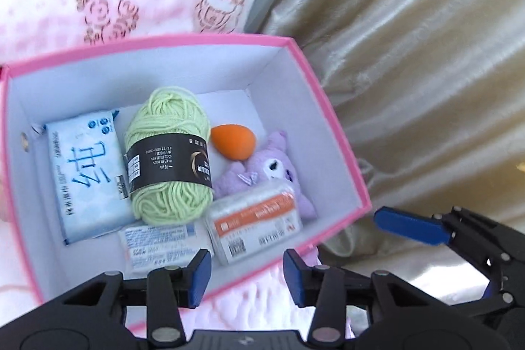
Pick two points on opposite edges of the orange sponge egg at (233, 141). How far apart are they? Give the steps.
True span: about 4.1 cm
Edges: (233, 124), (233, 161)
Span in pixels = 161 - 124 = 37 px
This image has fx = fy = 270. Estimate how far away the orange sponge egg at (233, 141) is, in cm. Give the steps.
Depth = focal length * true span / span in pixels = 270 * 4.1 / 37 = 29.9 cm
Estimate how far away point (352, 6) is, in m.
0.44
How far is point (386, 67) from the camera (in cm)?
45.5
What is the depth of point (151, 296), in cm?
7.9
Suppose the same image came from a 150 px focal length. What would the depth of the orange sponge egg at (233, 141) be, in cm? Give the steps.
Depth = focal length * true span / span in pixels = 150 * 4.1 / 37 = 16.6 cm
